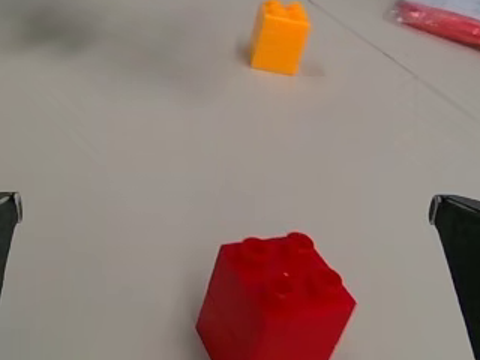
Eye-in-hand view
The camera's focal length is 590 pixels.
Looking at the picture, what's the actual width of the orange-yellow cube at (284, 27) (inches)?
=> 1.4 in
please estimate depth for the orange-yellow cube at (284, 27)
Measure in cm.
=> 37.8 cm
